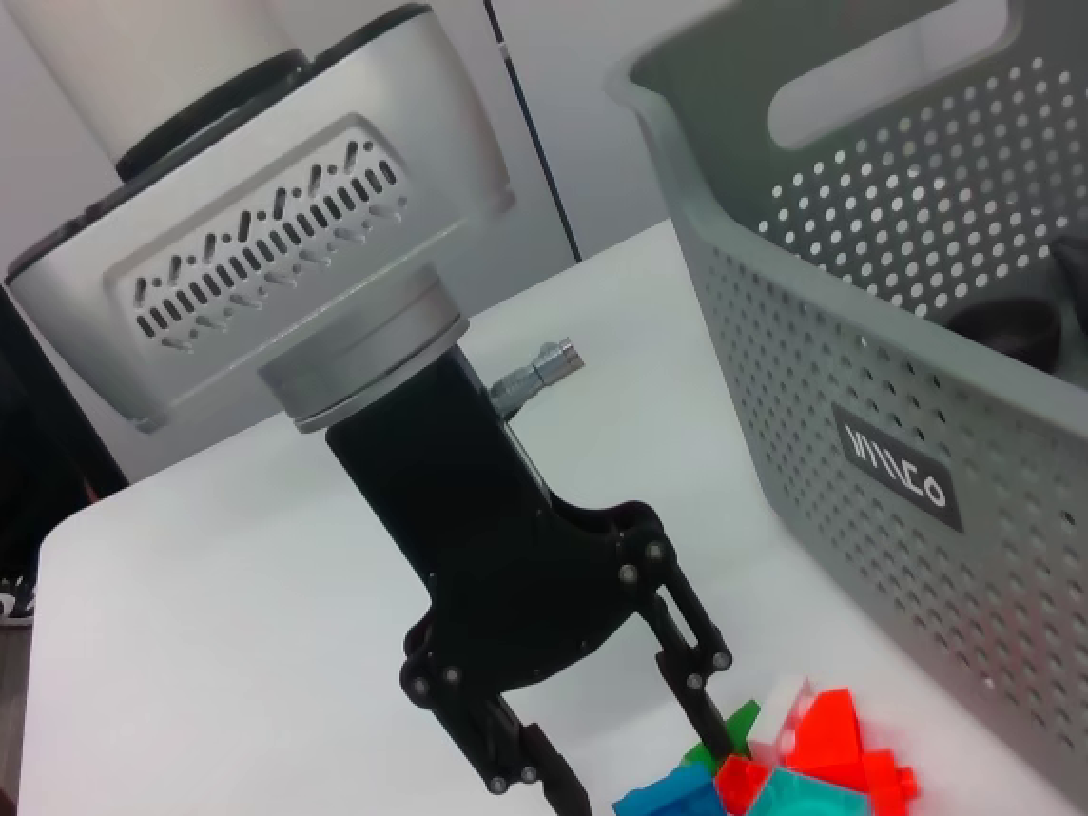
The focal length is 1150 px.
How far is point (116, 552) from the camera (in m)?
0.684
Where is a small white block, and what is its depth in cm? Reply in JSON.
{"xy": [771, 740], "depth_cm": 37.9}
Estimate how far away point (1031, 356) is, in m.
0.485
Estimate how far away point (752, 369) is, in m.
0.401
